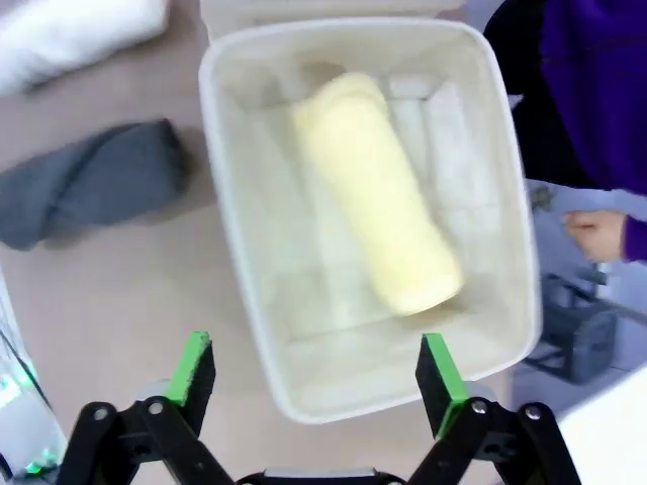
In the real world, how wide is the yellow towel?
About 0.070 m

